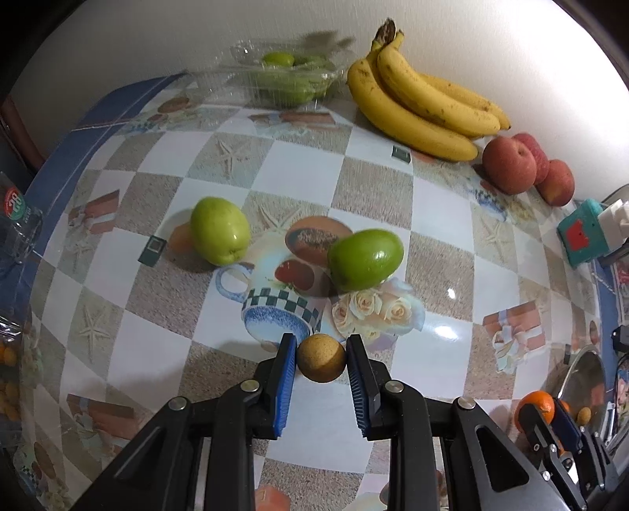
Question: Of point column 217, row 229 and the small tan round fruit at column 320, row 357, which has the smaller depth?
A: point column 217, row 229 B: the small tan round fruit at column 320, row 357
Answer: B

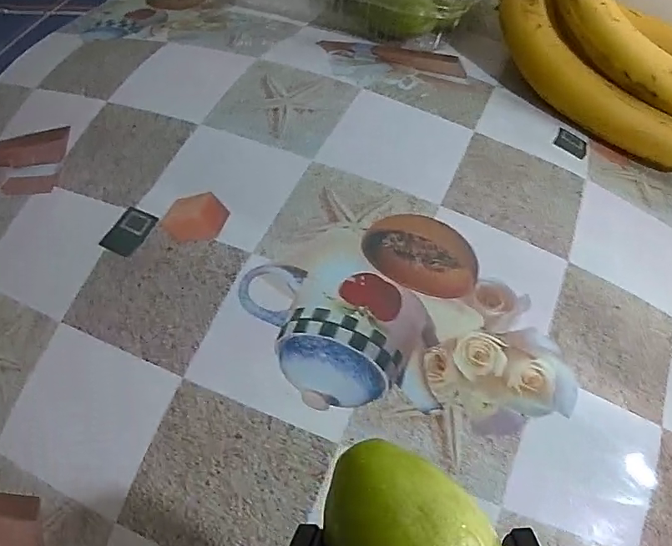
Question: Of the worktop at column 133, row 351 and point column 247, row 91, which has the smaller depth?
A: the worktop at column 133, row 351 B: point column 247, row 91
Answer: A

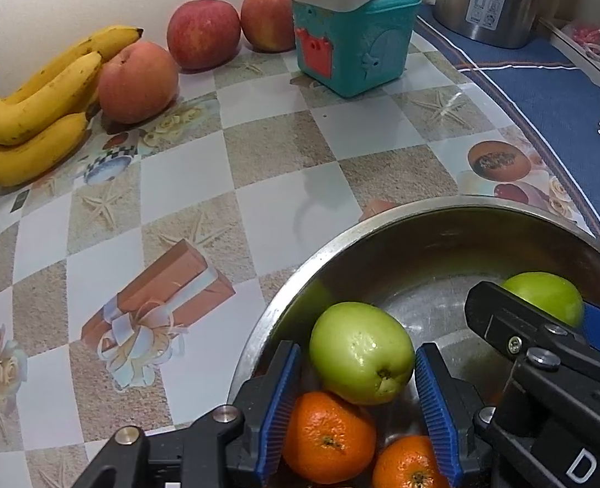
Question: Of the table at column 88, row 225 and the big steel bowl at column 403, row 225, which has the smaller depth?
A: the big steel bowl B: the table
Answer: A

